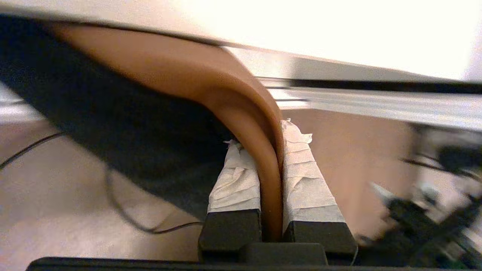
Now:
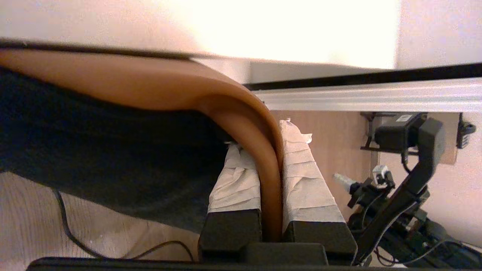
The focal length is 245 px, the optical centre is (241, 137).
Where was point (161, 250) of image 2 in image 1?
[188, 228]
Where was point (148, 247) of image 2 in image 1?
[176, 224]
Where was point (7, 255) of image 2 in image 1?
[62, 207]
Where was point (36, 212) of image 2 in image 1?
[87, 175]
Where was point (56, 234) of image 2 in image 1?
[101, 197]
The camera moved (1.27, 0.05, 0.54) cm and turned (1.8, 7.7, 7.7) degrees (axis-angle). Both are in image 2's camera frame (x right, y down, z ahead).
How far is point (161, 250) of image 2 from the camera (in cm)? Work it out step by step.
Same point in image 1: (188, 228)
Lens distortion: small
Without the rotation = (188, 228) rotated by (-1.8, -7.7, -7.7) degrees = (166, 249)
Parallax in x = 166 - 161 = 5 px, too small to triangulate
Depth ≈ 74.0 cm
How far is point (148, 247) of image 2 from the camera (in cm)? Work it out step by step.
Same point in image 1: (176, 224)
Lens distortion: small
Without the rotation = (176, 224) rotated by (-1.8, -7.7, -7.7) degrees = (152, 247)
Parallax in x = 152 - 148 = 4 px, too small to triangulate
Depth ≈ 70.9 cm
